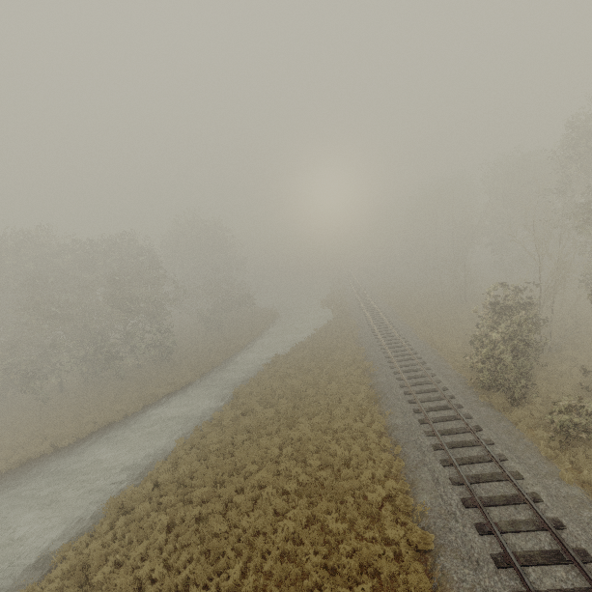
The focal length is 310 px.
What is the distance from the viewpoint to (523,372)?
53.0ft

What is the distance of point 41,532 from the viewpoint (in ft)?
46.1

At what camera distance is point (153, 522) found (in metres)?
12.8

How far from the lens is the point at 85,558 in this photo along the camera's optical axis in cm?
1136

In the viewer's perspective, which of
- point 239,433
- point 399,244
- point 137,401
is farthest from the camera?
point 399,244

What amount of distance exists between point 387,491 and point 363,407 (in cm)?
610

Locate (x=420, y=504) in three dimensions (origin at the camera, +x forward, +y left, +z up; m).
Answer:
(10.96, -4.45, -7.45)

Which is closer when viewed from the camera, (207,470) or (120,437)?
(207,470)

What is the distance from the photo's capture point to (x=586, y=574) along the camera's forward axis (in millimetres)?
7863

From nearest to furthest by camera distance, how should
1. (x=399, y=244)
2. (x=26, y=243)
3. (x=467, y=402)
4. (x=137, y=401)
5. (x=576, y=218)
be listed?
(x=467, y=402) < (x=576, y=218) < (x=137, y=401) < (x=26, y=243) < (x=399, y=244)

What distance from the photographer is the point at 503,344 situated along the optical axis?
652 inches

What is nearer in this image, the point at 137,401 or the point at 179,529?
the point at 179,529

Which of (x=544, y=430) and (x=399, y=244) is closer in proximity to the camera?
(x=544, y=430)

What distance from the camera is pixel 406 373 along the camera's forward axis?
69.0 ft

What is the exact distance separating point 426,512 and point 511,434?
613 cm

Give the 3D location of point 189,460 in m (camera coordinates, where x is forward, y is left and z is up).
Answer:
(16.21, 5.57, -8.65)

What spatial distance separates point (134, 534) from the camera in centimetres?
1243

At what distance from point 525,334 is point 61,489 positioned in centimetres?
2595

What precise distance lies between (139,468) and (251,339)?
74.2 feet

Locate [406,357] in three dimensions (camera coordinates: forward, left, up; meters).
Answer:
(23.55, -8.42, -4.75)

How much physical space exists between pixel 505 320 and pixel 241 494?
53.7 feet
